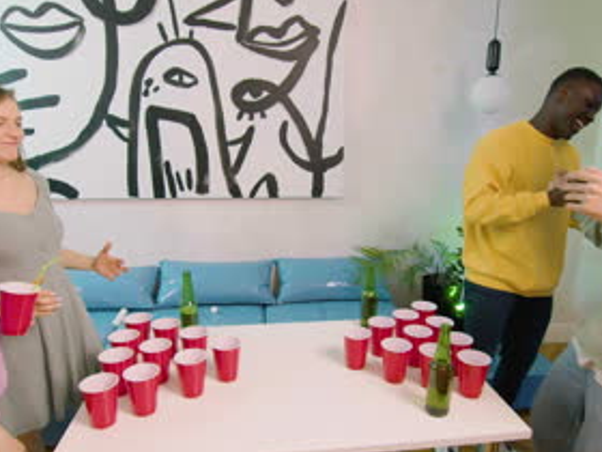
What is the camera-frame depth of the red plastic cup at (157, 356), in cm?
116.5
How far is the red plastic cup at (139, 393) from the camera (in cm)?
103.4
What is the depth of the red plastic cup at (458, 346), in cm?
119.4
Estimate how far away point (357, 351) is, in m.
1.25
